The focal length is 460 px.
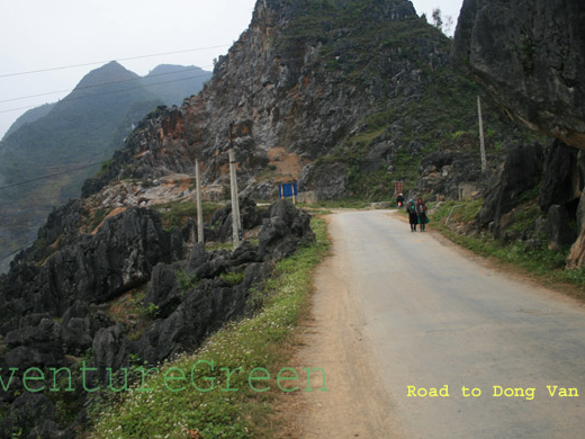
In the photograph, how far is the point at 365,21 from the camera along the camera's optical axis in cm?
7841

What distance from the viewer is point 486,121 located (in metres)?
53.2

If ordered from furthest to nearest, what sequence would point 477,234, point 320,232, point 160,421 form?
point 320,232 > point 477,234 > point 160,421

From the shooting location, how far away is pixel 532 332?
267 inches

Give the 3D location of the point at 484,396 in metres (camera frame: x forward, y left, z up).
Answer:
(4.80, -1.94, -1.79)

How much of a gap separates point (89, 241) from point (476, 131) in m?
38.3

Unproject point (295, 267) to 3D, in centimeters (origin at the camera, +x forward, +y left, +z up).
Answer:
(1369, -8, -141)

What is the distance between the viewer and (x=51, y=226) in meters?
64.6

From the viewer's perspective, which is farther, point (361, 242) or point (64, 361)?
point (361, 242)

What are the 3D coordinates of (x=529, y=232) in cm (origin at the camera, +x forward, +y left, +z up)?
(1319, -654, -36)

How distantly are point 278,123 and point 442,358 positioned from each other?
68.2 meters

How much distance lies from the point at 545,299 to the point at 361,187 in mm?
40106

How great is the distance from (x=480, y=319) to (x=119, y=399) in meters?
5.91

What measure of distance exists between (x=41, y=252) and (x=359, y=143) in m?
40.6

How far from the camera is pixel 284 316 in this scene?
820 cm

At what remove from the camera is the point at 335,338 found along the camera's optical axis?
7.31m

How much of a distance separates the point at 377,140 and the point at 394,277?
4401 centimetres

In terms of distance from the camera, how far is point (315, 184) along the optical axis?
52420 millimetres

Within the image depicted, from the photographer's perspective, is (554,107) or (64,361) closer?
(554,107)

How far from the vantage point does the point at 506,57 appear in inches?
411

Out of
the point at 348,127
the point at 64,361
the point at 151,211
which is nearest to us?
the point at 64,361

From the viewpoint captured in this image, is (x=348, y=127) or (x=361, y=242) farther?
(x=348, y=127)

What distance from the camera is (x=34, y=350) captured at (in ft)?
43.7
